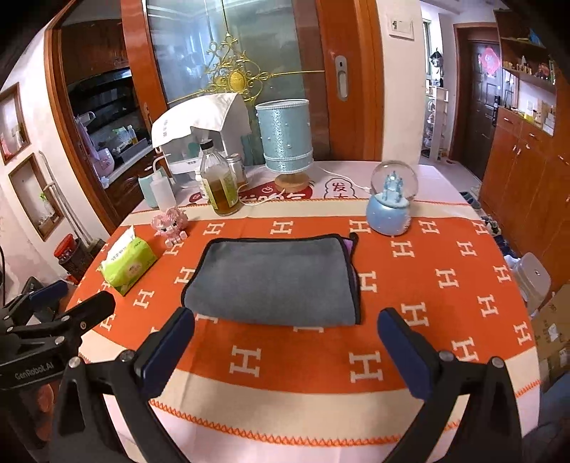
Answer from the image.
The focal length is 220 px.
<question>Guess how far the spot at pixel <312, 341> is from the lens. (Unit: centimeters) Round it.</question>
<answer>30 centimeters</answer>
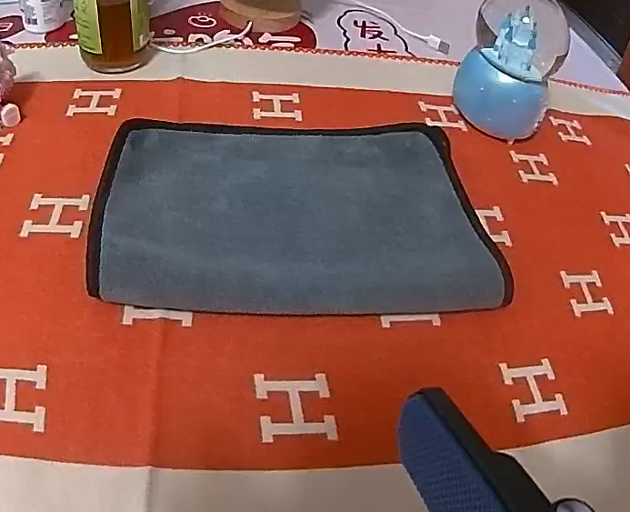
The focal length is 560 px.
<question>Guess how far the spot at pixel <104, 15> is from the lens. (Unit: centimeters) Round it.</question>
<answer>46 centimeters</answer>
